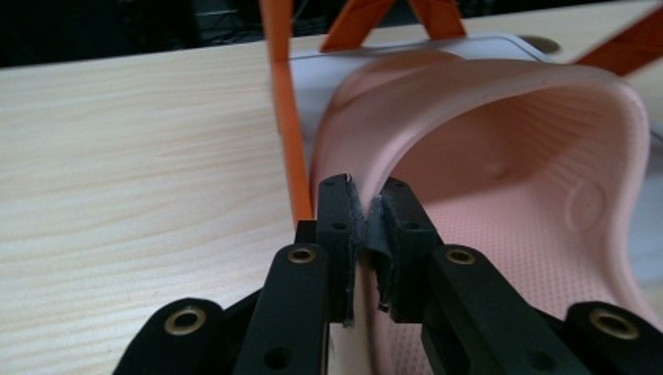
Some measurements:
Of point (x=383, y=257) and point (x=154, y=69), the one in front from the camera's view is point (x=383, y=257).
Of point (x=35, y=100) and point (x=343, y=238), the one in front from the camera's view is point (x=343, y=238).
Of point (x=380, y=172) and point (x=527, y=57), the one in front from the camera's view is point (x=380, y=172).
